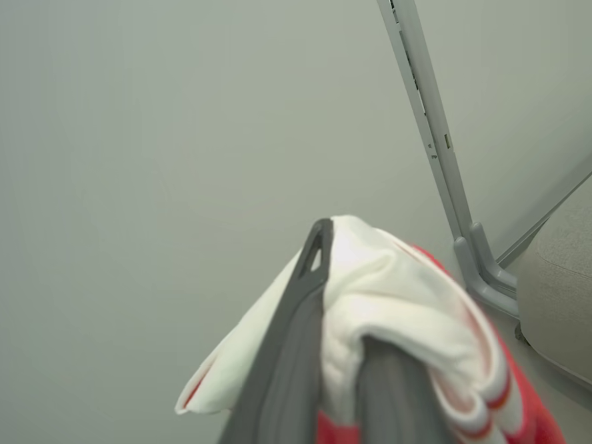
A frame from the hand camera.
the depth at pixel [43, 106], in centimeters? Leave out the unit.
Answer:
45.0
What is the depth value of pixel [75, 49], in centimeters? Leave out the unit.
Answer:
44.6
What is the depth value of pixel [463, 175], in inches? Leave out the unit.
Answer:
31.5
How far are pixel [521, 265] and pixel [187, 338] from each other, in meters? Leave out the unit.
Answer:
0.650
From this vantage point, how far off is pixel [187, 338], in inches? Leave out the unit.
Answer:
24.5
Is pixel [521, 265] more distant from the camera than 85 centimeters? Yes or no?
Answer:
no
